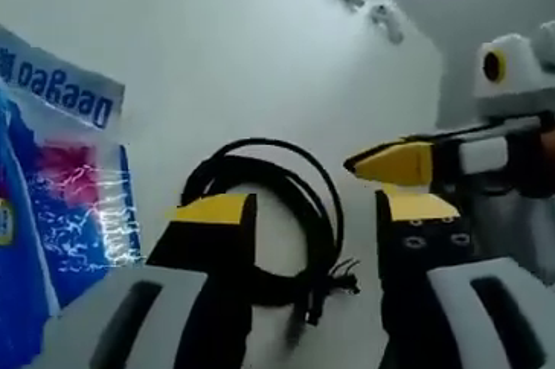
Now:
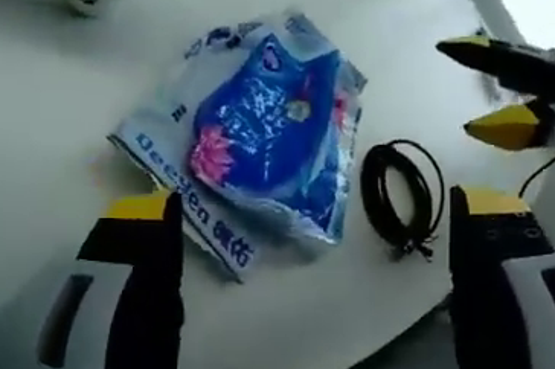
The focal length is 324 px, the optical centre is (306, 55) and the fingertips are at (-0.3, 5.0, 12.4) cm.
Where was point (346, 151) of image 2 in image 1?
[120, 229]
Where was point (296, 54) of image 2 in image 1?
out of view
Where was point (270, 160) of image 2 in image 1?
[4, 325]
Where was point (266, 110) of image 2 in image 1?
out of view
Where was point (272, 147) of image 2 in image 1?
out of view
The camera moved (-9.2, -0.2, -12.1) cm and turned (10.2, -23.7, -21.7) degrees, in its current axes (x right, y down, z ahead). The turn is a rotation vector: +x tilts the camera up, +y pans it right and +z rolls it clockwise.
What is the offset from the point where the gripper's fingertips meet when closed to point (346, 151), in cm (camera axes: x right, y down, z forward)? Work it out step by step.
Match in image 1: (120, 229)
Lens distortion: too large to triangulate
Depth by eye ≈ 24.3 cm
Right of the camera ≈ 3.2 cm
Down from the camera ≈ 7.5 cm
From the fingertips = (right, down, depth) - fingertips = (3.2, 7.5, 24.3) - (-0.3, 5.0, 12.4) = (3.5, 2.5, 11.9) cm
Would the fingertips close on that exact spot? no
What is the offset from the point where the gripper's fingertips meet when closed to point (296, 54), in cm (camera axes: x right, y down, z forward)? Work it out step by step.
Match in image 1: out of view, so can't triangulate
Depth by eye ≈ 27.7 cm
Right of the camera = (x - centre x) · depth / focal length = (296 - 306) · 27.7 / 324 = -0.9 cm
Down from the camera = (y - centre y) · depth / focal length = (54 - 55) · 27.7 / 324 = -0.1 cm
From the fingertips = (right, down, depth) - fingertips = (-0.9, -0.1, 27.7) - (-0.3, 5.0, 12.4) = (-0.6, -5.1, 15.3) cm
Would the fingertips close on that exact spot? no
